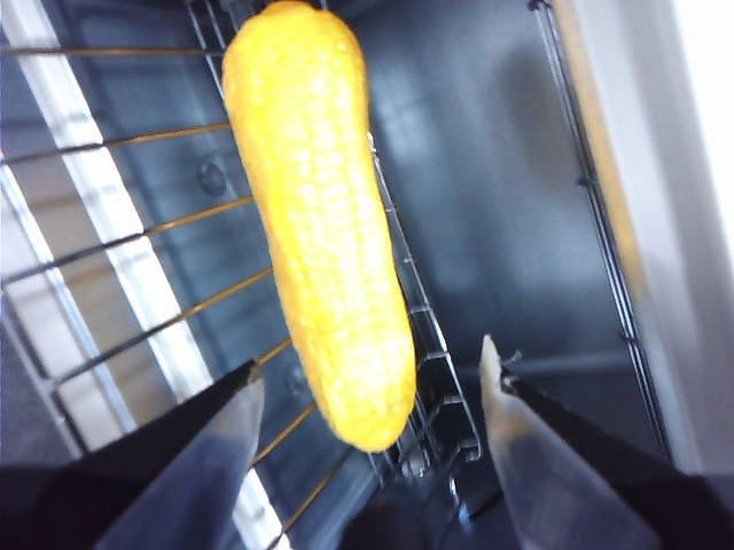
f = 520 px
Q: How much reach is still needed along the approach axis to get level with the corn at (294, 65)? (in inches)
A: 0.5
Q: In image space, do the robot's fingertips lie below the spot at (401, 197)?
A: yes
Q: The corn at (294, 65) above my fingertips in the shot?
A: yes
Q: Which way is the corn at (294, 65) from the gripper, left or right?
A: left
